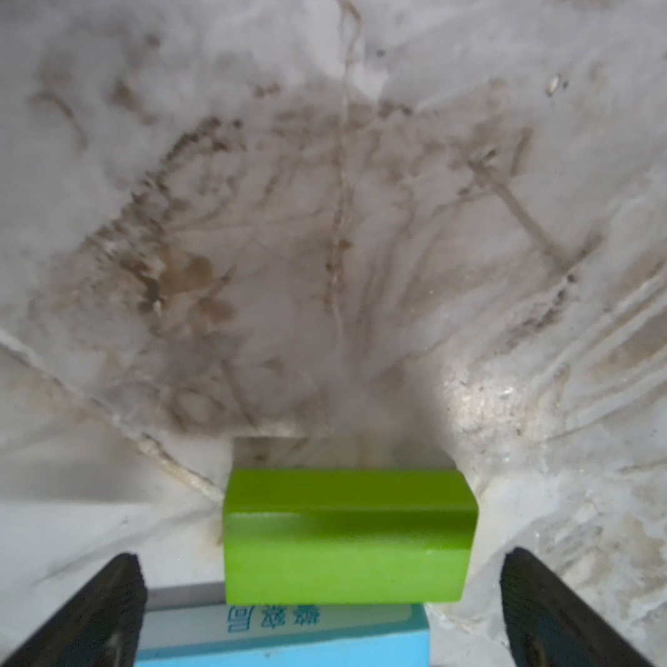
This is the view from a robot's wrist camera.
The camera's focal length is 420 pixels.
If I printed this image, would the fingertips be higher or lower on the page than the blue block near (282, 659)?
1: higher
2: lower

1

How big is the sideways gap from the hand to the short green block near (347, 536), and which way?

Right: 6 mm

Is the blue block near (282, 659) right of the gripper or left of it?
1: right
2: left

2

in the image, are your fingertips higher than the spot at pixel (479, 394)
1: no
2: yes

1

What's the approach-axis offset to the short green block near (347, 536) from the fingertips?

6 mm

